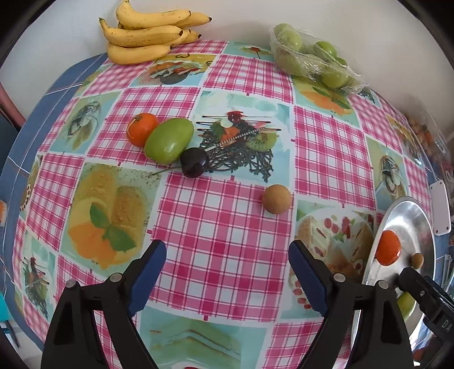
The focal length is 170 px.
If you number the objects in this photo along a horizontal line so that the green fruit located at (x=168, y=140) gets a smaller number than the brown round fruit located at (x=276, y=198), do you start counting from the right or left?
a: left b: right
a: left

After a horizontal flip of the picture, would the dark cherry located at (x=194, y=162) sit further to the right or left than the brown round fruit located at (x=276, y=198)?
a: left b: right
b: right

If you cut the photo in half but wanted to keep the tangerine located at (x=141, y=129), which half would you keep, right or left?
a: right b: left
b: left

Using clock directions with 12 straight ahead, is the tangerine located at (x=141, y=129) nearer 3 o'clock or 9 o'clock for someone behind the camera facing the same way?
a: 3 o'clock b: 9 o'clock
b: 9 o'clock

